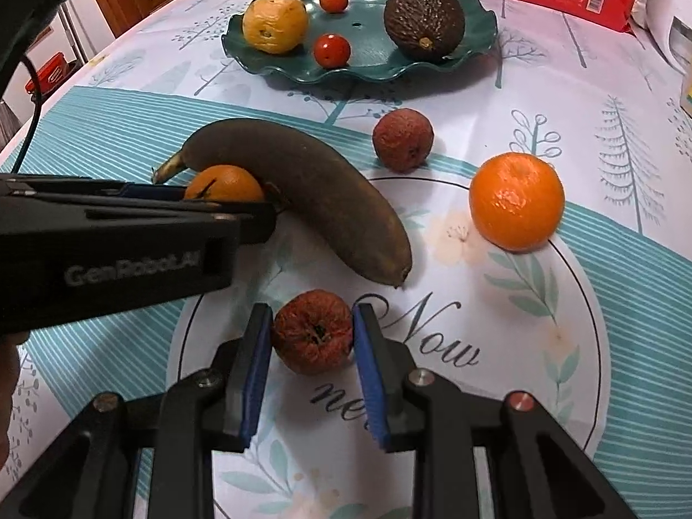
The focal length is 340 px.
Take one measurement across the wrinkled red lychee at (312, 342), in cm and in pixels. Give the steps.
Actual size: about 3.0 cm
Edges: (312, 289), (312, 375)
Size in pixels = 375 - 289 = 86 px
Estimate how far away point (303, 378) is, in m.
0.126
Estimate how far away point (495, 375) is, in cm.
11.1
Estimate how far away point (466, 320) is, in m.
0.127
